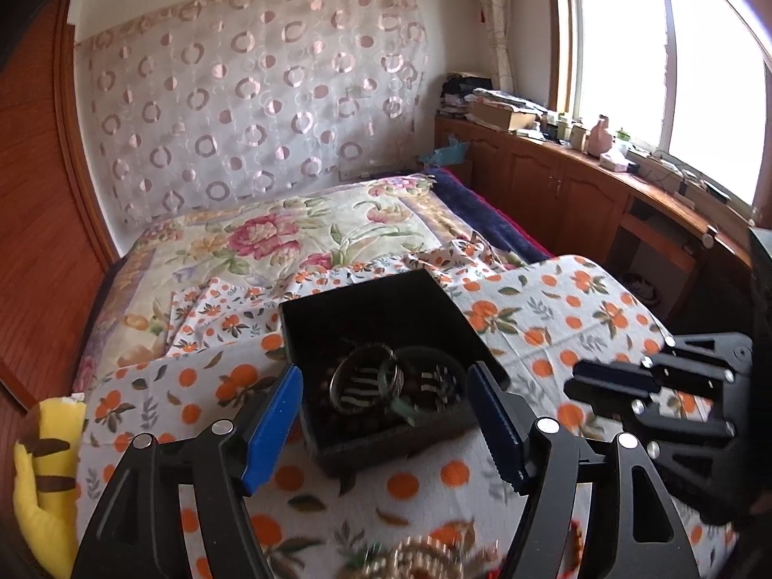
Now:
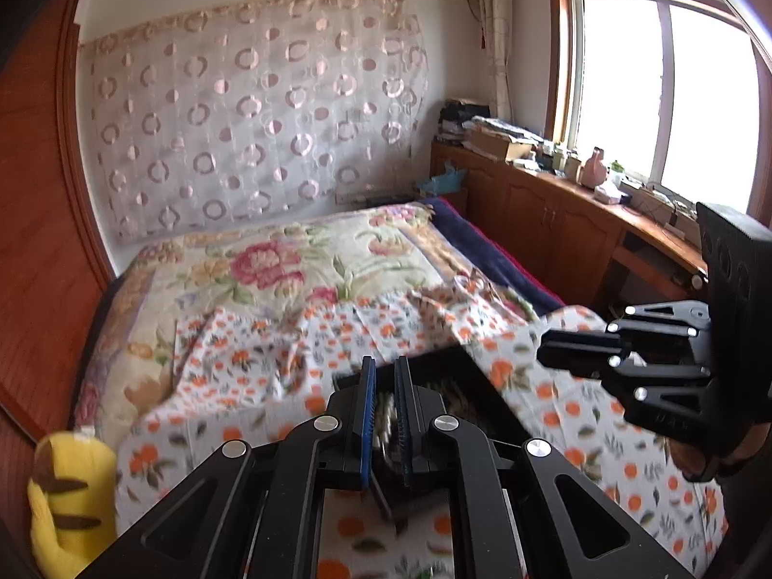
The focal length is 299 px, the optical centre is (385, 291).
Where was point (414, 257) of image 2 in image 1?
[413, 223]
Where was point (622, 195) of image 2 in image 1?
[629, 163]
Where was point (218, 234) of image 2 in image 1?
[218, 211]
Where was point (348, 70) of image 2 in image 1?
[346, 48]
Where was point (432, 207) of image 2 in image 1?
[433, 176]
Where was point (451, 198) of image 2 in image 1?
[453, 168]
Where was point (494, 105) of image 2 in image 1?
[496, 78]
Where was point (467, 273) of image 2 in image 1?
[467, 237]
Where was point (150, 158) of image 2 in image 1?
[152, 145]
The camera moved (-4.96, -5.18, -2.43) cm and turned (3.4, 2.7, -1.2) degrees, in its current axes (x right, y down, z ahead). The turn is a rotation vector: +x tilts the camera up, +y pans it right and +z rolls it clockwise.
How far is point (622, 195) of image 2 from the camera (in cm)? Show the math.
In image 1: (629, 163)
Lens distortion: too large to triangulate
Depth by eye ≈ 110.0 cm
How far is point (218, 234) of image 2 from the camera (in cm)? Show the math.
In image 1: (218, 211)
Lens distortion: too large to triangulate
Depth by eye ≈ 114.9 cm
